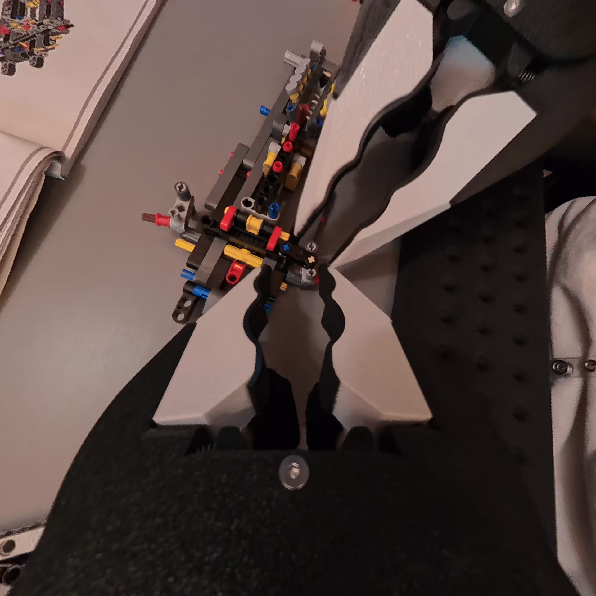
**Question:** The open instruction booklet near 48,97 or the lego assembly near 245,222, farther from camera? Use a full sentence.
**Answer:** For the open instruction booklet near 48,97 versus the lego assembly near 245,222, the deeper object is the open instruction booklet.

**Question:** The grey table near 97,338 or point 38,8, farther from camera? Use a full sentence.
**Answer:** For the grey table near 97,338 versus point 38,8, the deeper object is point 38,8.

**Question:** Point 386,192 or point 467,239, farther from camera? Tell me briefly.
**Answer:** For point 386,192 versus point 467,239, the deeper object is point 386,192.

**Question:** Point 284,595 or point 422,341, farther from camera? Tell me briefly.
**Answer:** For point 284,595 versus point 422,341, the deeper object is point 422,341.

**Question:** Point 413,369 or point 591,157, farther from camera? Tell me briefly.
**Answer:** For point 413,369 versus point 591,157, the deeper object is point 591,157.

